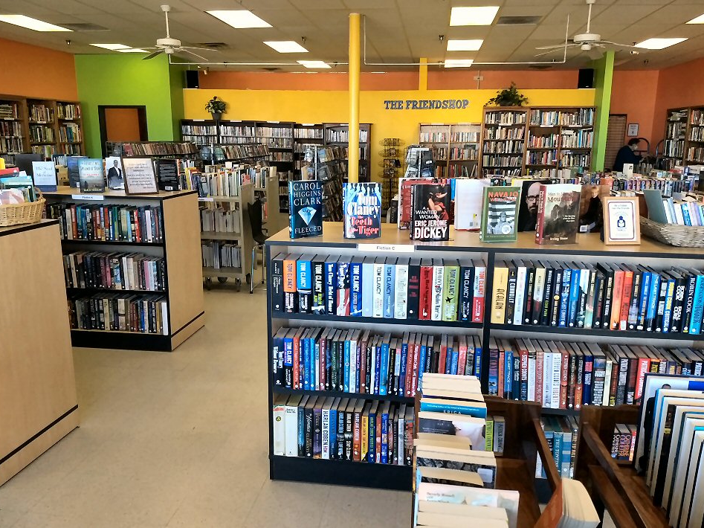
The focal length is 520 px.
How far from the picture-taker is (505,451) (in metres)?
1.60

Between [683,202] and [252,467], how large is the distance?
2.60 m

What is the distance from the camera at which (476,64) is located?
12.6 m

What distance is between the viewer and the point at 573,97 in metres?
11.4

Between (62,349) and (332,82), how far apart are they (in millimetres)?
12820

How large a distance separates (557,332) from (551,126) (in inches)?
405

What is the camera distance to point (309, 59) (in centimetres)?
1223

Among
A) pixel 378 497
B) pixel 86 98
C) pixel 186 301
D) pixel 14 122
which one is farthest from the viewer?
pixel 86 98

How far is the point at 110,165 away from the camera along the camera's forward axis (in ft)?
14.8

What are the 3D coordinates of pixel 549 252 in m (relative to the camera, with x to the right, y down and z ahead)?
(0.89, -0.05, 2.35)

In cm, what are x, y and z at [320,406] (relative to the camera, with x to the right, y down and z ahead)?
(-16, 74, 272)

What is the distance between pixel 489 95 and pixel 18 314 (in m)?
11.1

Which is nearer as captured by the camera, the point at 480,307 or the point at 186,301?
the point at 480,307

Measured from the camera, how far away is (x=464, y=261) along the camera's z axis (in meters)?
2.57

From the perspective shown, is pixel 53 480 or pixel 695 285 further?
pixel 53 480

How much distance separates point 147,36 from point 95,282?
683cm

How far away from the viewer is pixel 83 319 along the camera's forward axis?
15.2ft

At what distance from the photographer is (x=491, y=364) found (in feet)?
8.18

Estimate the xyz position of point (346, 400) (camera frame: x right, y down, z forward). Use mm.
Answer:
(-32, 728, 2779)

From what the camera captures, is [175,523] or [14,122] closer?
[175,523]

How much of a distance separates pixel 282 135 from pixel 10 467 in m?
10.7

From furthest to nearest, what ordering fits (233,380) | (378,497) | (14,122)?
(14,122), (233,380), (378,497)

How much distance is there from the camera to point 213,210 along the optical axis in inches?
254
